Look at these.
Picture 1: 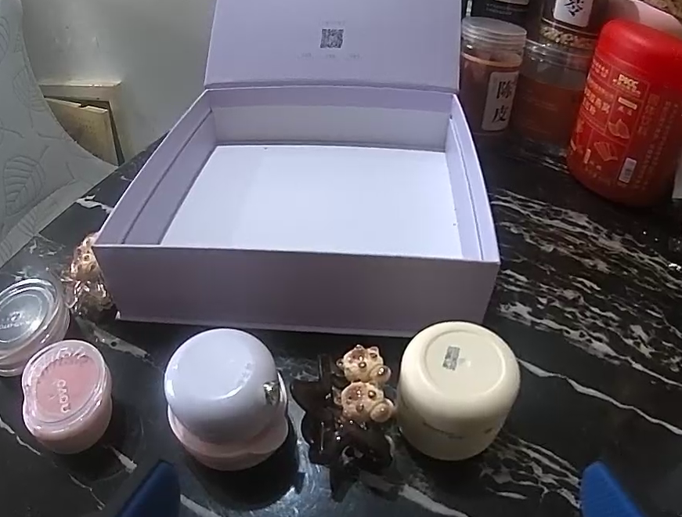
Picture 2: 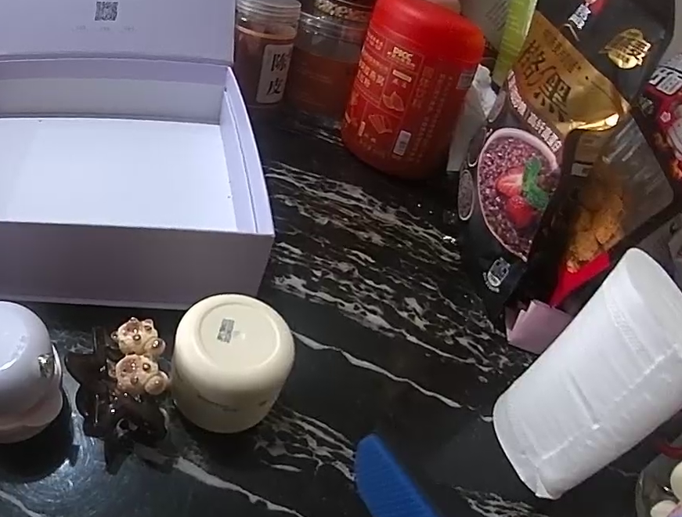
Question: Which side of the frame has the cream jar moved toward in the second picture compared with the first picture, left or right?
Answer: Left

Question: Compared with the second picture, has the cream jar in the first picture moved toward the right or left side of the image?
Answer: Right

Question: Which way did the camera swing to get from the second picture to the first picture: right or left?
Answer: Left

